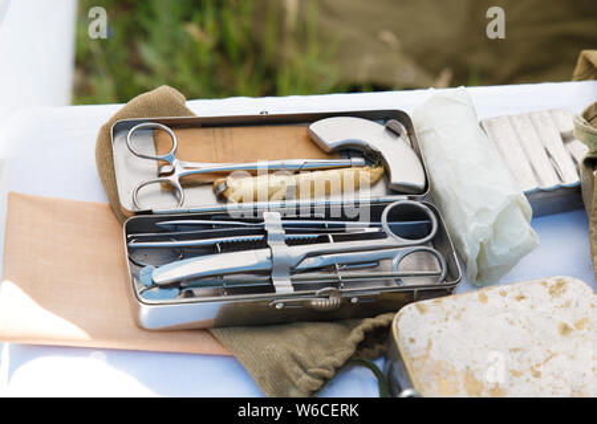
* **width of the white paper package in scene (m):** 0.046
* **the scissors @ <308, 253> actual length (m):** 0.160
* **length estimate for the metal instrument case (m):** 0.187
* **depth to the burlap cloth @ <263, 343> (m):** 0.607
